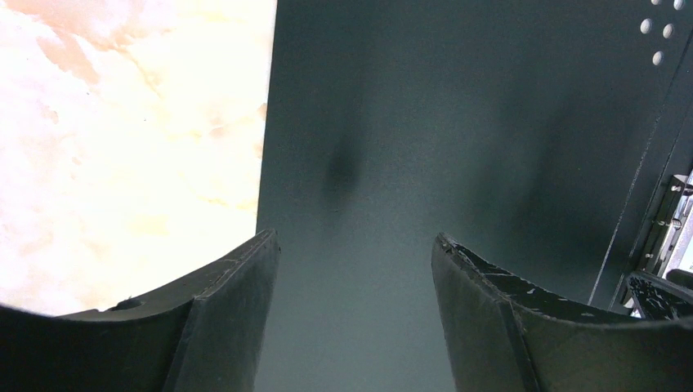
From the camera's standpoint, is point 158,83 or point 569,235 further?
point 569,235

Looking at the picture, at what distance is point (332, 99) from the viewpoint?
191mm

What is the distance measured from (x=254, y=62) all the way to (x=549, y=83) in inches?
6.58

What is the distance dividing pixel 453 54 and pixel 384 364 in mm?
206

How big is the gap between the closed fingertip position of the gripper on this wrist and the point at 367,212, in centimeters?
6.5

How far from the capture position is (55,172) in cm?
18.4

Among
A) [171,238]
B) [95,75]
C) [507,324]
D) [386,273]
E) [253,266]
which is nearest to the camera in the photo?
[507,324]

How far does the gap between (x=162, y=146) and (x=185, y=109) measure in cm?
2.4

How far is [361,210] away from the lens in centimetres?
21.2

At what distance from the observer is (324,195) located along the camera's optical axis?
20.6 centimetres

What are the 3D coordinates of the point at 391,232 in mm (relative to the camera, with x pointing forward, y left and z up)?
(218, -24, -22)

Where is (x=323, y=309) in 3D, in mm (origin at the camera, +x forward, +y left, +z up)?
(227, 19, -73)

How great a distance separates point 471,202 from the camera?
0.720 feet

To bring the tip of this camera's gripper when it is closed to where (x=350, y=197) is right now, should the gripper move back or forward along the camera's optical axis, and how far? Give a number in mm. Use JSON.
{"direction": "forward", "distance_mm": 59}

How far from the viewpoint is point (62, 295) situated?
20.3 centimetres

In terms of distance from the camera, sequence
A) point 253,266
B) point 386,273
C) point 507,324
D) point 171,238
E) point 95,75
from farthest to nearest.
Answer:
point 386,273, point 171,238, point 95,75, point 253,266, point 507,324

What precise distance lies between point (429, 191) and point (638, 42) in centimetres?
14.9

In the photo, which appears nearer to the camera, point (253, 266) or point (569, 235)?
point (253, 266)

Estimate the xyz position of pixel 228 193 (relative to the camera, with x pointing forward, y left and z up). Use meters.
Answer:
(0.199, 0.070, 0.001)

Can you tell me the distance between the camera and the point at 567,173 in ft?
0.728

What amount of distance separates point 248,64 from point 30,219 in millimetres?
145

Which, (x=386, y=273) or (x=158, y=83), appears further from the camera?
(x=386, y=273)

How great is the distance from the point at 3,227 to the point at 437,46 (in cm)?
25.4

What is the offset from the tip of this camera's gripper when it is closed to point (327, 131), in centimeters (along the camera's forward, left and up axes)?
(4.7, 1.4, 5.5)

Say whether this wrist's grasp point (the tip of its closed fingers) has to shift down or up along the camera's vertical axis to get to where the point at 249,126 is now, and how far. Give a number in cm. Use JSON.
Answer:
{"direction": "up", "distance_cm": 5.6}

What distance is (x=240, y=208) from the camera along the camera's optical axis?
0.202m

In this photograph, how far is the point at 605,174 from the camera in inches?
8.88
